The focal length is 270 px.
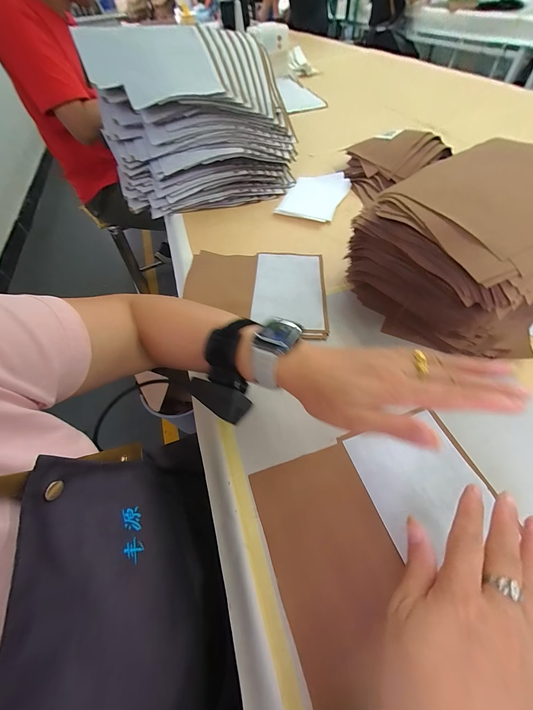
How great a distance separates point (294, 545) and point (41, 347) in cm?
28.4

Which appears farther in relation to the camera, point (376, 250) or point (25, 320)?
point (376, 250)

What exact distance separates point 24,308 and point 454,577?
36.6 centimetres

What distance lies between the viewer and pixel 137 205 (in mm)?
627

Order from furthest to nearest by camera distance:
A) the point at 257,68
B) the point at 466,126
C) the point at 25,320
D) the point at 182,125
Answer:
the point at 466,126 > the point at 257,68 > the point at 182,125 > the point at 25,320

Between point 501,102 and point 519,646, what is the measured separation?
4.625 ft

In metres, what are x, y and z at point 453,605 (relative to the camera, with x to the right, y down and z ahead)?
(0.109, 0.146, 0.157)

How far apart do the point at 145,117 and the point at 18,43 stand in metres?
0.574

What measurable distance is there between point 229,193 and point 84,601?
26.84 inches

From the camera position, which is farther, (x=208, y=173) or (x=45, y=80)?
(x=45, y=80)

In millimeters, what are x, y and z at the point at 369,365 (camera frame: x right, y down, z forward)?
(80, 8, 210)

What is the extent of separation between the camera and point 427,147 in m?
0.545

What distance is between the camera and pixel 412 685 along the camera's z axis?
13.9 cm

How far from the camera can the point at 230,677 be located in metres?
0.315

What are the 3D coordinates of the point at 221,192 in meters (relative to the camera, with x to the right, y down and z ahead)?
(-0.101, -0.366, 0.608)

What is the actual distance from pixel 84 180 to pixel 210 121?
0.650m

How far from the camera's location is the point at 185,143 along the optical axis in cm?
55.2

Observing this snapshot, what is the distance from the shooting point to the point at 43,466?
0.572 ft

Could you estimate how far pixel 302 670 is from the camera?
20.7 cm

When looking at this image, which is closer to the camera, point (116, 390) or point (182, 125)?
point (182, 125)

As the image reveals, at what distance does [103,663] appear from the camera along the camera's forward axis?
160 millimetres

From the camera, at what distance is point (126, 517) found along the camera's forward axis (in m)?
0.214

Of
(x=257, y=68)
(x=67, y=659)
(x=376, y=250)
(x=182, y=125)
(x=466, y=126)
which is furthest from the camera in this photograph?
(x=466, y=126)
